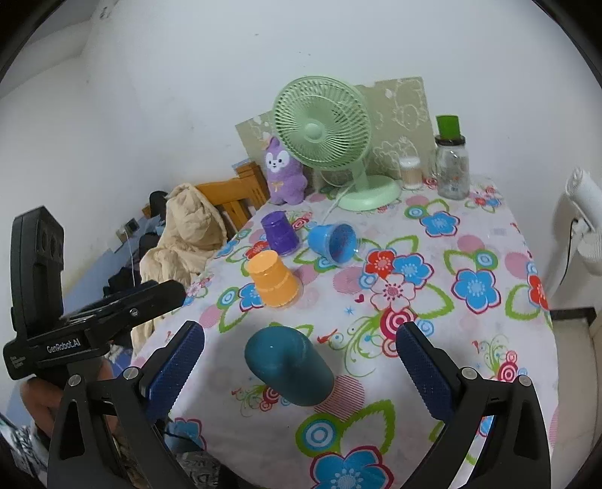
farther item, the point at column 318, row 158 vs the point at column 185, row 123 ... The point at column 185, row 123.
the point at column 171, row 421 camera distance ... 25.2 centimeters.
depth margin the point at column 364, row 76 over the point at column 304, row 367 ... 26.4 centimeters.
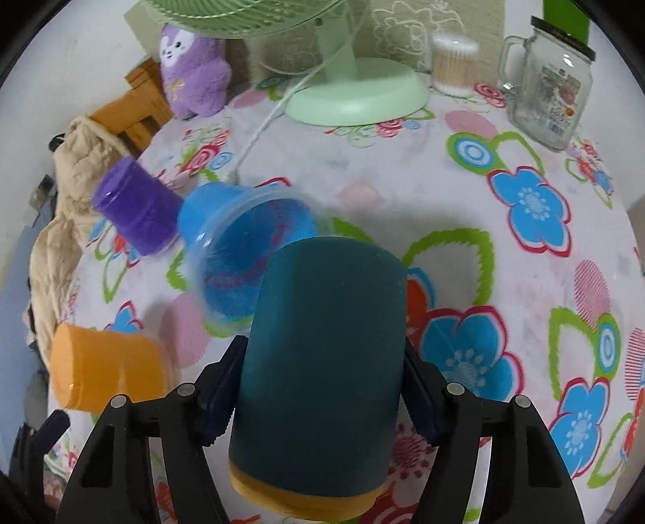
farther item, the point at column 334, row 161 vs the point at column 344, row 400 ... The point at column 334, row 161.
the point at column 506, row 174 camera distance ... 14.9 centimeters.
depth margin the point at column 484, row 118 over the point at column 491, row 219 ... 4.1 centimeters.
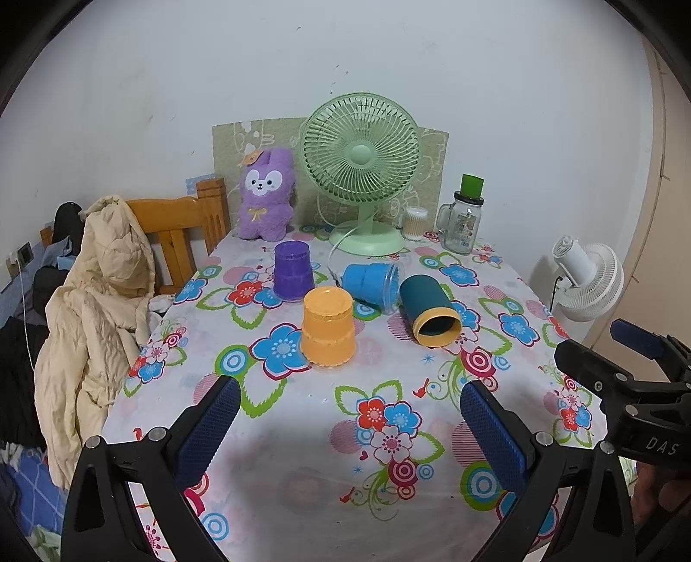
farther item, the point at column 267, row 457 vs the point at column 568, row 317 ... The point at column 568, row 317.
the point at column 296, row 469 camera distance ... 20.8 centimeters.
depth margin the point at column 543, row 193 over the point at column 296, row 434 ... 39.1 centimeters.
